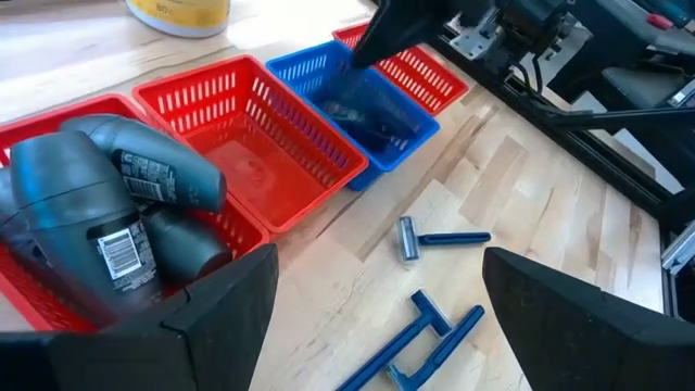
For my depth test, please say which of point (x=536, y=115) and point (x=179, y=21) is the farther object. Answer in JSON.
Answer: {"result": "point (x=536, y=115)"}
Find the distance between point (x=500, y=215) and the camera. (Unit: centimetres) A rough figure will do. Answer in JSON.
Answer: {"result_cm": 42}
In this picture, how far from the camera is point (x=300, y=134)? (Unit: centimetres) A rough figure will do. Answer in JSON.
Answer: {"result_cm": 32}
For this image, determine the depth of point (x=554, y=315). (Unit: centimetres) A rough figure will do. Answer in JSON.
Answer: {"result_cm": 8}
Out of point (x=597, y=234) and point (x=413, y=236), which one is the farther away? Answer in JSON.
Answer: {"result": "point (x=597, y=234)"}
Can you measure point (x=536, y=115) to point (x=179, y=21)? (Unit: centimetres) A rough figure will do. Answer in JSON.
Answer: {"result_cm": 52}
